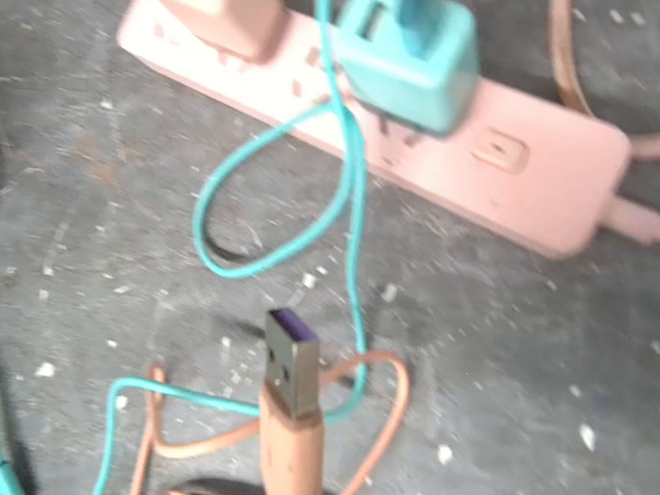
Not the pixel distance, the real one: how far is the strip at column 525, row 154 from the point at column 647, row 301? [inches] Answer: The estimated distance from the point at column 647, row 301 to the strip at column 525, row 154 is 2.7 in.
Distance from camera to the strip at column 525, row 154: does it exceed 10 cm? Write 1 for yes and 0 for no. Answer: 1
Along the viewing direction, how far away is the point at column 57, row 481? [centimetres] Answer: In camera coordinates, the point at column 57, row 481 has a depth of 25.5 cm.
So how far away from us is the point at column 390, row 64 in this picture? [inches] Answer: The distance from the camera to the point at column 390, row 64 is 6.0 in.
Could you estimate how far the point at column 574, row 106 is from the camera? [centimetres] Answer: From the lens, the point at column 574, row 106 is about 20.6 cm away.
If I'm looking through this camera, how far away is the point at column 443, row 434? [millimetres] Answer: Along the camera's viewing axis, the point at column 443, row 434 is 205 mm out.
